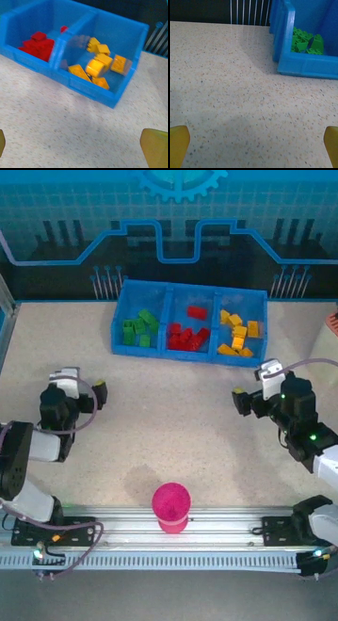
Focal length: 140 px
the tray near (92, 91) left/right from fingers:
4 centimeters to the right
end effector to the tray near (92, 91) axial:
18 centimeters
